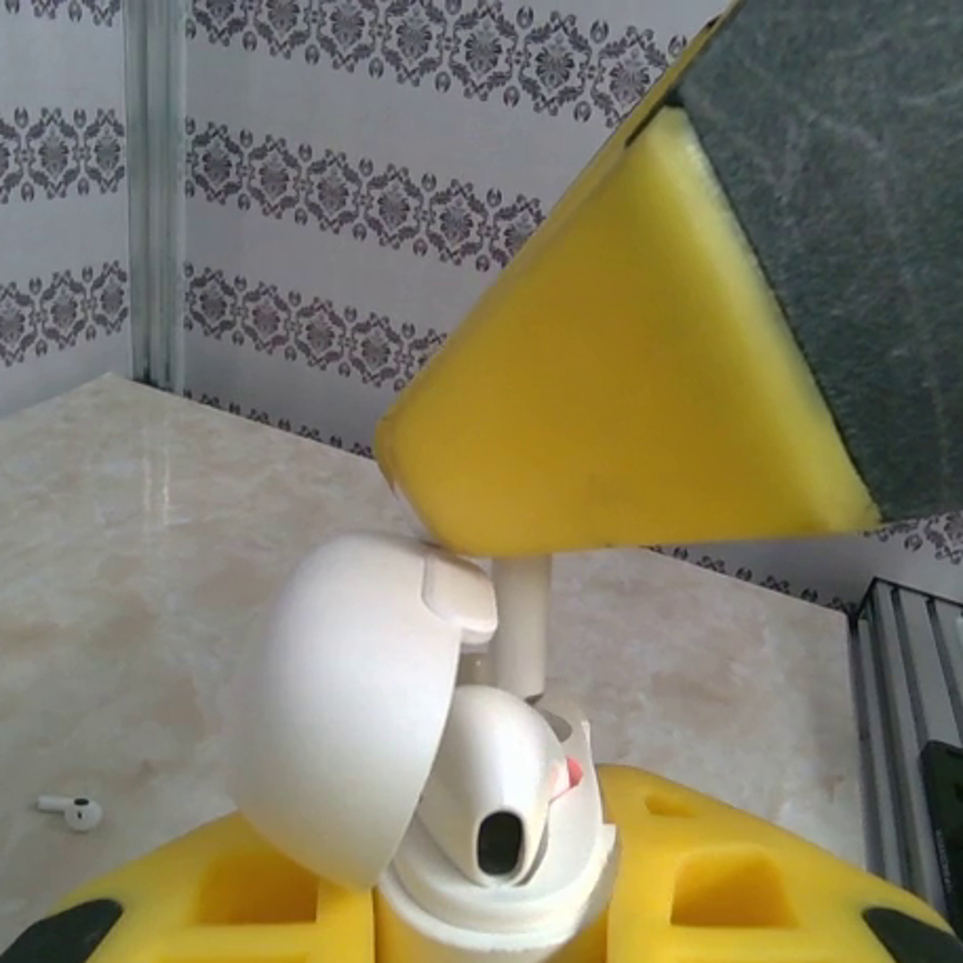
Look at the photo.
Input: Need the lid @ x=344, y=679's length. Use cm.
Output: about 2.9 cm
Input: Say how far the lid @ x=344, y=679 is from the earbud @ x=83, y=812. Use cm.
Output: about 37.4 cm
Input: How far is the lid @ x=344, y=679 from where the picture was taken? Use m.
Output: about 0.060 m
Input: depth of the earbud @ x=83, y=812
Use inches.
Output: about 14.6 in
